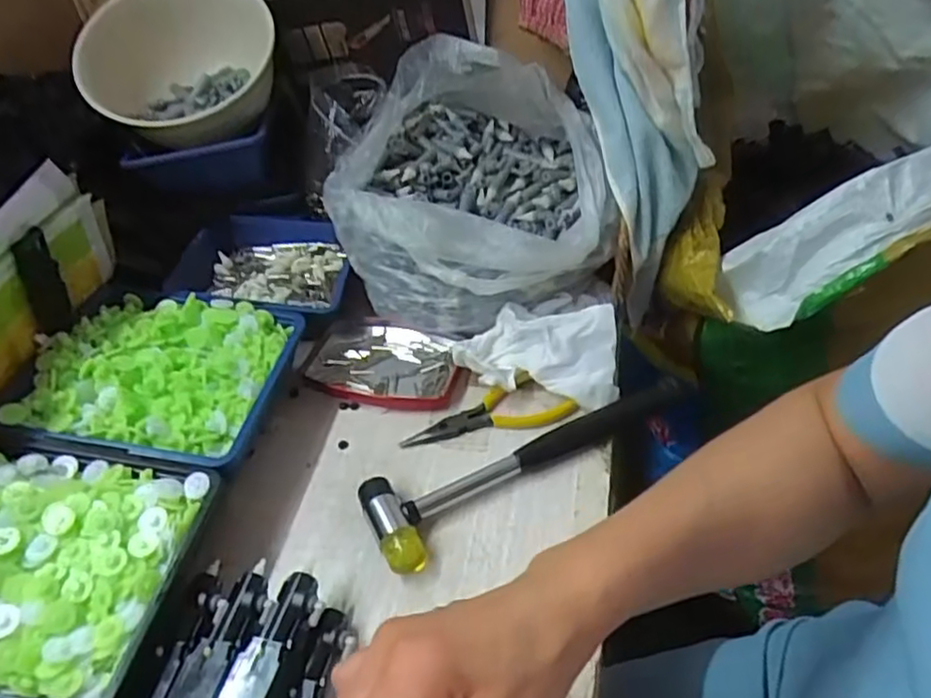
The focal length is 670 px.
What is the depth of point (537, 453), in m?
0.438
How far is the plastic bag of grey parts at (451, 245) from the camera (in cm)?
54.0
